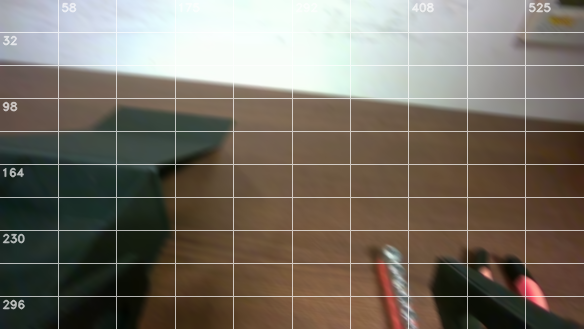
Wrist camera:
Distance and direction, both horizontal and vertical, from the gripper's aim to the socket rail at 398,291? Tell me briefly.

91 millimetres right and 130 millimetres down, then it's aligned.

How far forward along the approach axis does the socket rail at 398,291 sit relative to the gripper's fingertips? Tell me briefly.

That'd be 110 millimetres.

